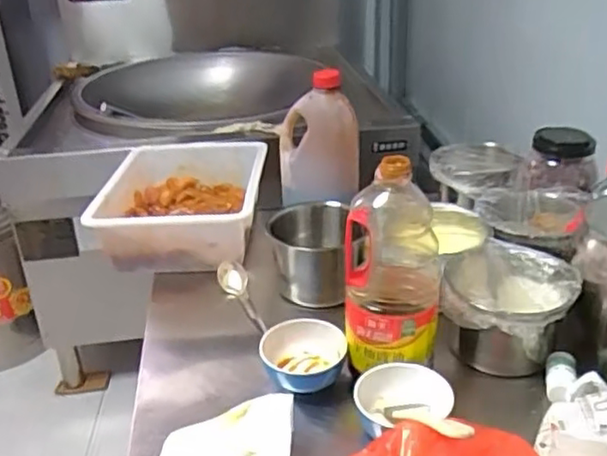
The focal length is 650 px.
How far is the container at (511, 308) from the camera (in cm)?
86.1
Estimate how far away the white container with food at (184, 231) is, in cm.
122.2
